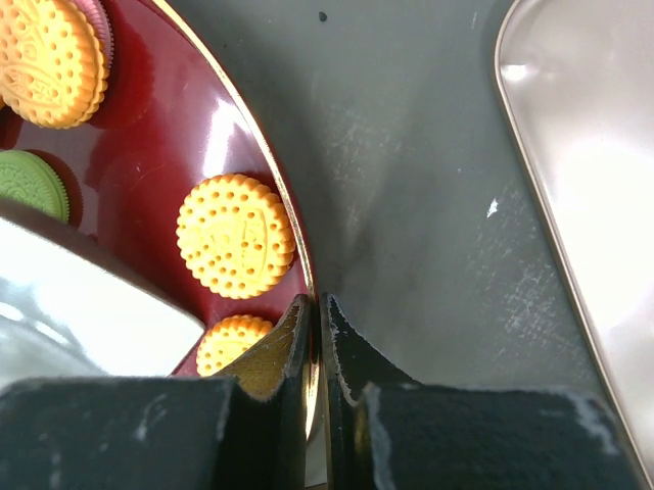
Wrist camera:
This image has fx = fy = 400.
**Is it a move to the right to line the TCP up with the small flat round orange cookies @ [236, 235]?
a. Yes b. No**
b. No

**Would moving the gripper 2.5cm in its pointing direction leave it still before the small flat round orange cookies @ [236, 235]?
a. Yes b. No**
b. No

